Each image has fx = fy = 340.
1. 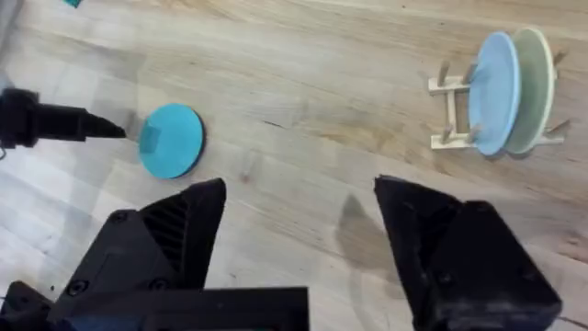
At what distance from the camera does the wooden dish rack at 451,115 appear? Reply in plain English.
Judging by eye, the wooden dish rack at 451,115 is 15.1 inches from the camera.
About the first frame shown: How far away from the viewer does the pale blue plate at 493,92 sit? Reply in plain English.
The pale blue plate at 493,92 lies at roughly 12.4 inches from the camera.
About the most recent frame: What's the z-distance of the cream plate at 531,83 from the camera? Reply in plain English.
The cream plate at 531,83 appears at a camera distance of 11.3 inches.
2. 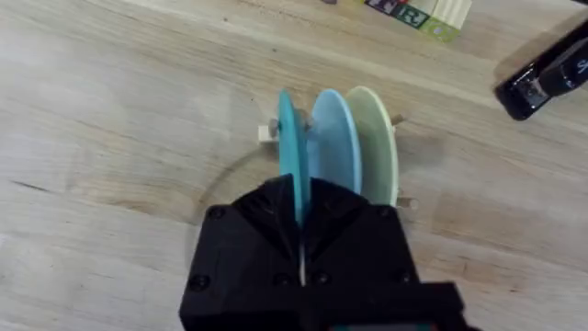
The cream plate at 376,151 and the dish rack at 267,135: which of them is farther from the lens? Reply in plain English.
In terms of distance to the camera, between the cream plate at 376,151 and the dish rack at 267,135 the larger belongs to the dish rack.
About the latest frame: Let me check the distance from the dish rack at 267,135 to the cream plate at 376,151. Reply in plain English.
A straight line from the dish rack at 267,135 to the cream plate at 376,151 would be 4.4 inches long.
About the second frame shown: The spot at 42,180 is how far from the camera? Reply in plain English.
In camera coordinates, the spot at 42,180 has a depth of 11.6 inches.
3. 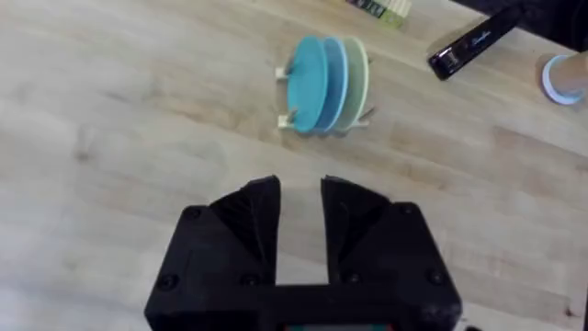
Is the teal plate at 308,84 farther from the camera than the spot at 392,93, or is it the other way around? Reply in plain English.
Looking at the teal plate at 308,84 and the spot at 392,93, the one further back is the spot at 392,93.
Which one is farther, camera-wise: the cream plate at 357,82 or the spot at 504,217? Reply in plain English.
Of the cream plate at 357,82 and the spot at 504,217, the one with the larger depth is the spot at 504,217.
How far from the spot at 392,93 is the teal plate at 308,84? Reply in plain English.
In the real scene, the teal plate at 308,84 and the spot at 392,93 are separated by 6.3 inches, point to point.
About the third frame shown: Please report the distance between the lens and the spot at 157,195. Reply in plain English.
Seen from the camera, the spot at 157,195 lies at a depth of 16.4 inches.
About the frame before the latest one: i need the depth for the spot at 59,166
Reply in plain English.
The estimated depth of the spot at 59,166 from the camera is 11.7 inches.
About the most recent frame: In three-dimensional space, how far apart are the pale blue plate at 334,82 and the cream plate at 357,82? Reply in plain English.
The vector from the pale blue plate at 334,82 to the cream plate at 357,82 has a length of 1.1 inches.
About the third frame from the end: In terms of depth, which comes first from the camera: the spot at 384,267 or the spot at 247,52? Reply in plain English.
Of the spot at 247,52 and the spot at 384,267, the one nearer the lens is the spot at 384,267.
